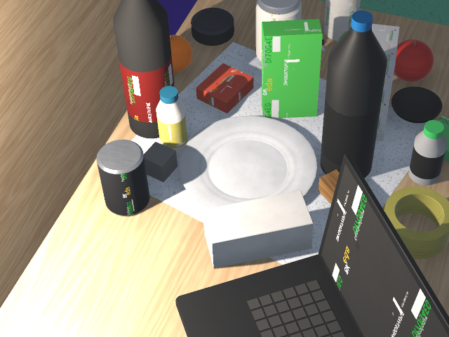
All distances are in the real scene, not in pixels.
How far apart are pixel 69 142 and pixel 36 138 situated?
0.159 metres

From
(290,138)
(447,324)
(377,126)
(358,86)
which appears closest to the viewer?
(447,324)

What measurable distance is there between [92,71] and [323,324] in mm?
934

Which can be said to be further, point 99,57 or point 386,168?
point 99,57

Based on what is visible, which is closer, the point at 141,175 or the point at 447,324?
the point at 447,324

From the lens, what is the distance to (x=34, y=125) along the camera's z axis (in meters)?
1.716

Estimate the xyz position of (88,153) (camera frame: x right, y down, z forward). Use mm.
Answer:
(-322, -36, 1995)

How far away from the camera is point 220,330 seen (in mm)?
1217

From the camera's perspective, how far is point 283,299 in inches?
49.14

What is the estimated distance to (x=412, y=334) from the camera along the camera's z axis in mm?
1053

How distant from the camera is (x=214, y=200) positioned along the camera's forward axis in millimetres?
1382

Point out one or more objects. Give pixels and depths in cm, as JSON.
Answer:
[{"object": "box", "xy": [290, 68], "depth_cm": 143.6}, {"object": "block", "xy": [160, 161], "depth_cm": 140.2}]

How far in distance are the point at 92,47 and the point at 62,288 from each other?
747 millimetres

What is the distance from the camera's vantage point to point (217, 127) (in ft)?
4.899

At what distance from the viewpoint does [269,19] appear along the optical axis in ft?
5.027

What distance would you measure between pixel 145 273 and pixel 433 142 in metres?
0.499

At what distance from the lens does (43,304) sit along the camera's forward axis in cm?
127.1

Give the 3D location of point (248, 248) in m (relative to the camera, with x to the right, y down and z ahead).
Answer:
(0.037, 0.122, 1.288)
